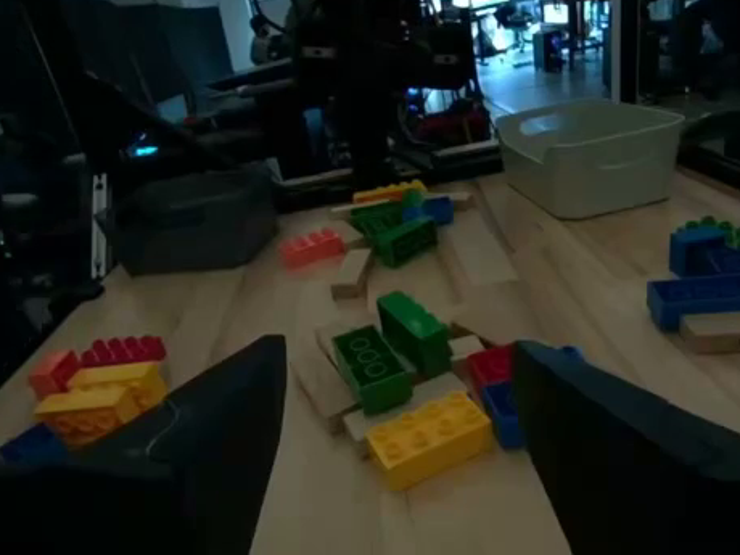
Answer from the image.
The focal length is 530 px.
If the photo is rotated 180 degrees, on which side of the small blue brick at (499, 401) does the green brick at (377, 377) appear, left or right?

Right.

Imagine looking back at the camera from the far side of the scene. Would the small blue brick at (499, 401) be on your left or right compared to the green brick at (377, 377)?

Left.

As a diptych made by cutting this image in two, which panel shows the white bin at (587, 150), right or left?

Right.

